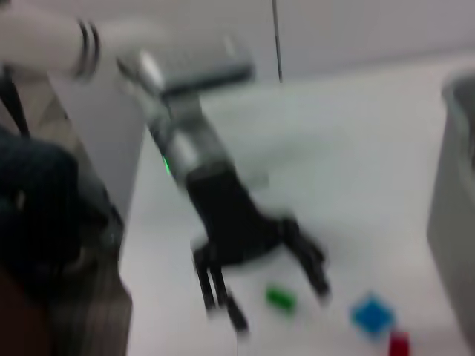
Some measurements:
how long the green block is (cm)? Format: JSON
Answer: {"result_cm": 3.2}
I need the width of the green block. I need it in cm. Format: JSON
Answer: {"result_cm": 1.9}
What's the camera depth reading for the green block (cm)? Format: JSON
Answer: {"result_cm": 45.3}
